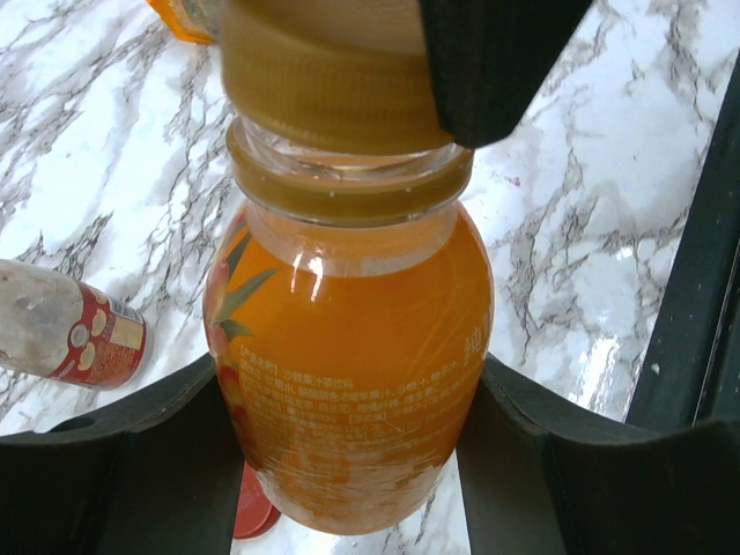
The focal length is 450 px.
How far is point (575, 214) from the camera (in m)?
0.30
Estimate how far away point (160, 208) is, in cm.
34.1
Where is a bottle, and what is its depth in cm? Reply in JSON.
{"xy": [348, 297], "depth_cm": 7.1}
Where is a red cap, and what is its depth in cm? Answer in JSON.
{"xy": [258, 515], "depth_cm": 24.2}
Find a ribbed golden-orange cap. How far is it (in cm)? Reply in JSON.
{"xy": [330, 74], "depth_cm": 5.1}
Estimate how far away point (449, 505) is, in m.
0.24
